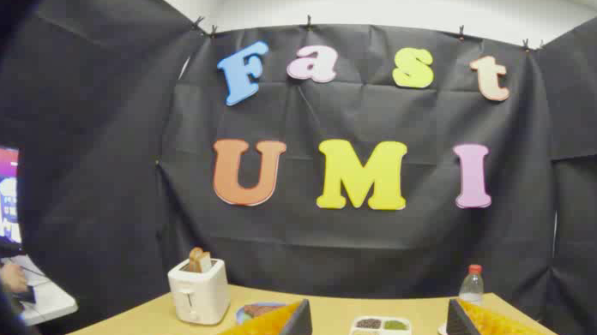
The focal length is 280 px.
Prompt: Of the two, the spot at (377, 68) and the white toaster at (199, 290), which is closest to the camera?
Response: the white toaster at (199, 290)

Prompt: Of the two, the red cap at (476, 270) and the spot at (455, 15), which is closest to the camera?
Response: the red cap at (476, 270)

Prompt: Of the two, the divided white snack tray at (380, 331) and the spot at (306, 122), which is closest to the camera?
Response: the divided white snack tray at (380, 331)

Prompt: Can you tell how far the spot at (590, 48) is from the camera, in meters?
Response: roughly 0.525m

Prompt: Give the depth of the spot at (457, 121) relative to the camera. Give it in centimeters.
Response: roughly 101.2cm

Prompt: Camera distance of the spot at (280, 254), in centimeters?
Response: roughly 107.0cm

